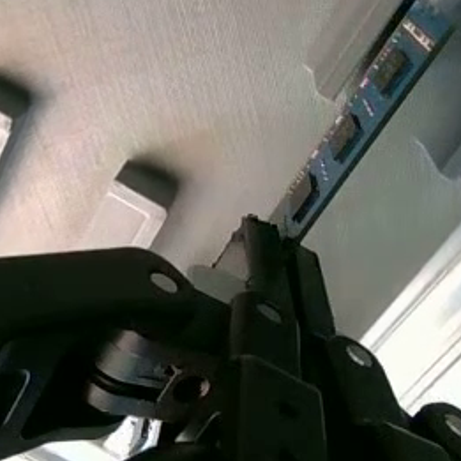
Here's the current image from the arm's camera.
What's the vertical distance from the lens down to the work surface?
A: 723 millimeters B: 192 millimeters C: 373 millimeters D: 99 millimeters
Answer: B
